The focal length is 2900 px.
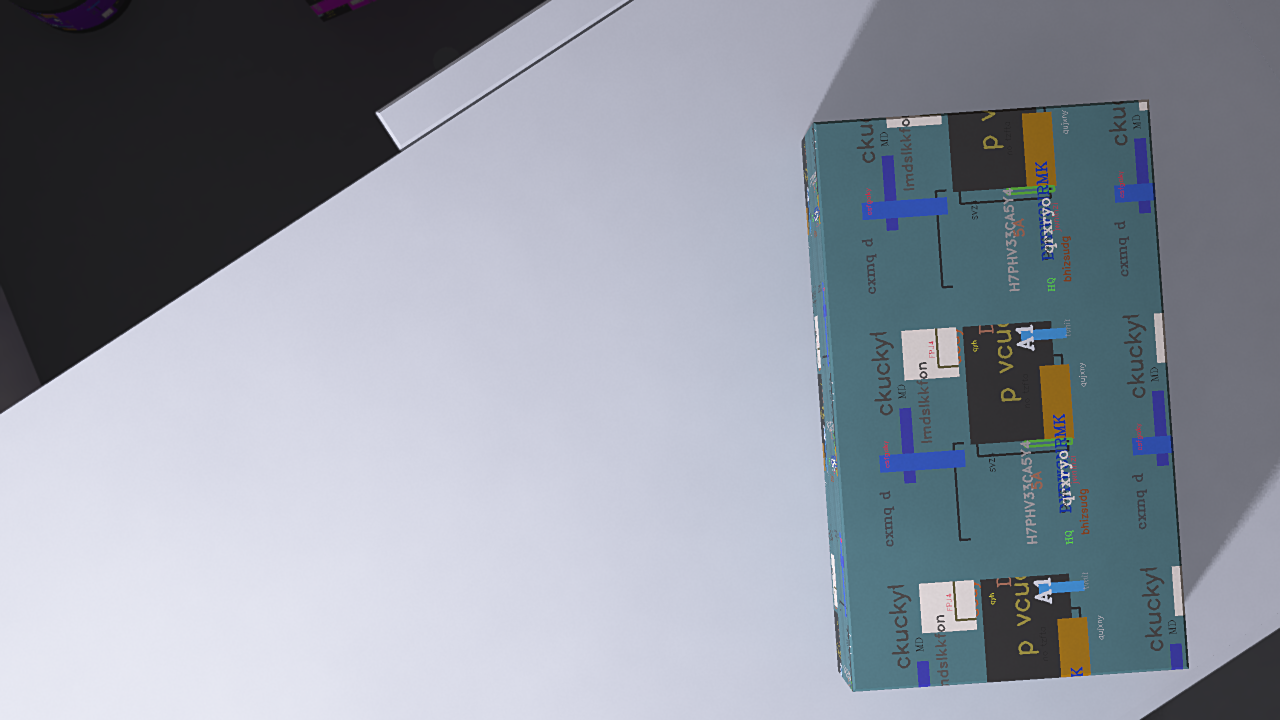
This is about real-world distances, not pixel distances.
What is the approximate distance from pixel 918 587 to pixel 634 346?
0.126 meters

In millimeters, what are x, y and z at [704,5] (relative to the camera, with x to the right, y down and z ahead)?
(20, -110, 903)

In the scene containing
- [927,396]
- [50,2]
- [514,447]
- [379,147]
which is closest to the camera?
[927,396]

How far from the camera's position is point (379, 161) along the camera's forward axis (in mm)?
1509

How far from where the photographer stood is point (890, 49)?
0.903 metres

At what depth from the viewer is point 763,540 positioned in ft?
2.956

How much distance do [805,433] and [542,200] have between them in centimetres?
10.9

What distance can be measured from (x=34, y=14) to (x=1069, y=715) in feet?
2.465

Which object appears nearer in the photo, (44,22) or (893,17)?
(893,17)

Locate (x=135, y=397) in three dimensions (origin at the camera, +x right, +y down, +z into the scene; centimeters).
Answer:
(-15.7, 1.2, 90.2)

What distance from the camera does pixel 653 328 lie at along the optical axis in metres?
0.902

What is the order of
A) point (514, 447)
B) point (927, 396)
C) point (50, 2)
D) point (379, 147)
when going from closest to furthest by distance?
point (927, 396) < point (514, 447) < point (50, 2) < point (379, 147)

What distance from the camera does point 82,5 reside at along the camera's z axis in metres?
1.435

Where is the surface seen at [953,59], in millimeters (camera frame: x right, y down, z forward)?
(97, -93, 903)

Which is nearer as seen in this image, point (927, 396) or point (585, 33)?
point (927, 396)

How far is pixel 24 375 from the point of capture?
147.3 cm

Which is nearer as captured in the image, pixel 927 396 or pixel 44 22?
pixel 927 396

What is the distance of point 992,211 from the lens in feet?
2.749

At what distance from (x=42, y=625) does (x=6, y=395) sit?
530 millimetres

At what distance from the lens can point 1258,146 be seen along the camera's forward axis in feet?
2.961

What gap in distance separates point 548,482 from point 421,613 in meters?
0.057

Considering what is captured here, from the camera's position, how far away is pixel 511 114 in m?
0.903

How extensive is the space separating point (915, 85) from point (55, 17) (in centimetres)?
66.6
